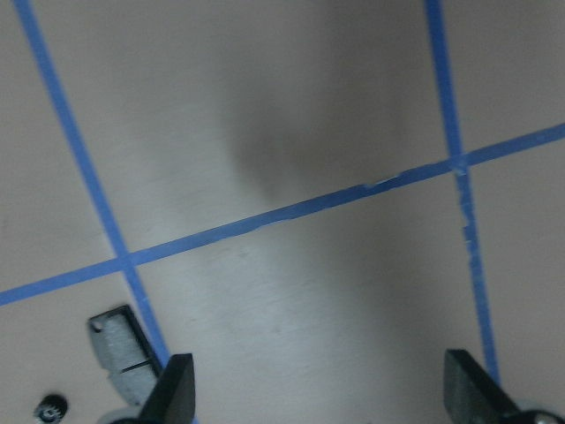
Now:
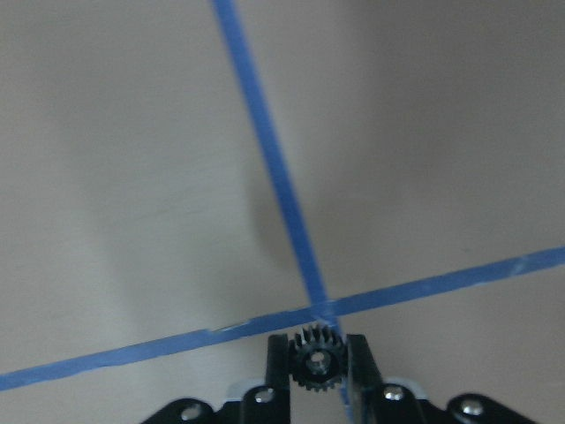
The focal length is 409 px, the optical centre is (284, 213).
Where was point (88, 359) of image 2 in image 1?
[265, 216]
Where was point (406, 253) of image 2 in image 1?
[527, 108]
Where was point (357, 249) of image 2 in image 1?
[488, 107]
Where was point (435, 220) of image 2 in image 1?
[552, 79]
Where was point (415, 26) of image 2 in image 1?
out of view
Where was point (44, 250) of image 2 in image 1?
[233, 122]
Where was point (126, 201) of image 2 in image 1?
[303, 75]
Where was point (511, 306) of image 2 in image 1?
out of view
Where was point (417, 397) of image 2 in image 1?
on the gripper
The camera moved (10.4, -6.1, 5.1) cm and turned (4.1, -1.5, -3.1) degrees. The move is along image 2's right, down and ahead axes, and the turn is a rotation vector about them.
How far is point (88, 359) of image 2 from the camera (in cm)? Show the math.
Same point in image 1: (265, 216)
Lens distortion: small
Without the rotation = (265, 216) rotated by (-4.1, 1.5, 3.1) degrees = (275, 245)
Parallax in x = 275 - 88 = 187 px
Pixels from centre = 275 - 284 = -9 px
Depth = (focal length * move right - pixels from centre * move ahead) / parallax = (409 * 10.4 - (-9) * 5.1) / 187 = (4253.6 - (-45.9)) / 187 = 4299.5 / 187 = 23.0 cm
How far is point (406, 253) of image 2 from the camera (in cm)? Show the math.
Same point in image 1: (527, 108)
Lens distortion: small
Without the rotation = (527, 108) rotated by (-4.1, 1.5, 3.1) degrees = (543, 151)
Parallax in x = 543 - 406 = 137 px
Pixels from centre = 543 - 284 = 259 px
Depth = (focal length * move right - pixels from centre * move ahead) / parallax = (409 * 10.4 - 259 * 5.1) / 137 = (4253.6 - 1320.9) / 137 = 2932.7 / 137 = 21.4 cm
